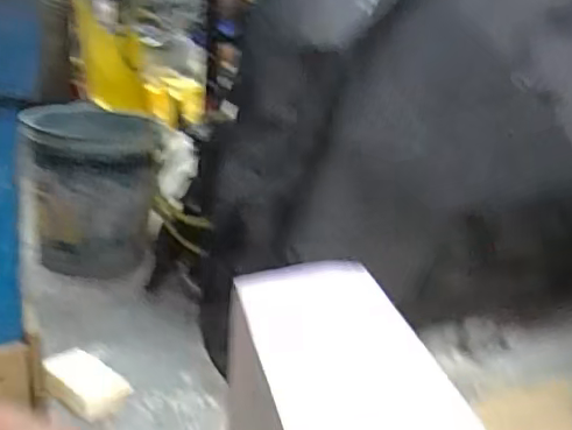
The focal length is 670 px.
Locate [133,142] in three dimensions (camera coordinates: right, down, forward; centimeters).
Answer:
(-32.5, -15.4, 141.7)

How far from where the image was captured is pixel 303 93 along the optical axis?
98.9 cm

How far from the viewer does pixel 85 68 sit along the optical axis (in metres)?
2.781

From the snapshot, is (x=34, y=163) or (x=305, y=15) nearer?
(x=305, y=15)

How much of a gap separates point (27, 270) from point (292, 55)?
0.819 m

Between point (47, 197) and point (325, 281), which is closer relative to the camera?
point (325, 281)

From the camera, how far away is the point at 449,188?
117.2 cm

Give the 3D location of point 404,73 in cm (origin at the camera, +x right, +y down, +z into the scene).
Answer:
(18.1, -21.5, 101.6)

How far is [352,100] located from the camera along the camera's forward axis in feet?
3.307

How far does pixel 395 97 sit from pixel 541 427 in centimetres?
59.8

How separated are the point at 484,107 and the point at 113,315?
85.7cm

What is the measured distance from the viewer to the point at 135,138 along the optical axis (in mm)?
1444

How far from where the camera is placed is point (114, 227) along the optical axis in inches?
56.71

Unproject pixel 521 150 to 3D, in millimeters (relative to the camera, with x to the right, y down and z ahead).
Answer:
(408, -111, 1156)

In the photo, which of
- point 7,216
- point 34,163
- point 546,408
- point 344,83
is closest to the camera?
point 7,216

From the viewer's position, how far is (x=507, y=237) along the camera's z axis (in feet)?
4.655

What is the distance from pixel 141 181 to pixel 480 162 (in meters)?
0.687

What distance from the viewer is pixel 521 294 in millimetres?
1379

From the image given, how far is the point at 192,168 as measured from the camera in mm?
1592

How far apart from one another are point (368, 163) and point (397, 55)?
0.184 m

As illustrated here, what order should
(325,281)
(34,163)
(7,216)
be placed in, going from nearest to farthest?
(325,281) → (7,216) → (34,163)

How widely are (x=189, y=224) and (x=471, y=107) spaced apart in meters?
0.643

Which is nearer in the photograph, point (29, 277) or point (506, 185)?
point (506, 185)
